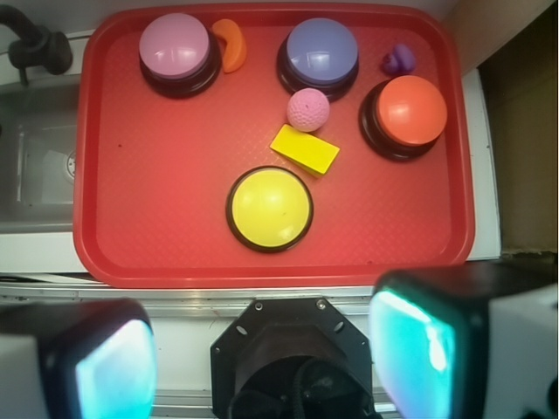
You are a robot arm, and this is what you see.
### Need depth of point (x=441, y=37) from the camera. Tell me briefly.
Close to 30.4 cm.

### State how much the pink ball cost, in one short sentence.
I can't tell the ball's price from the photo.

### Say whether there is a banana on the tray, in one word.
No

### Compute the depth of the red tray located at (x=96, y=218) in camera coordinates. Answer in a sentence.
That's 29.3 cm.

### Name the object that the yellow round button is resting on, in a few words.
The red tray

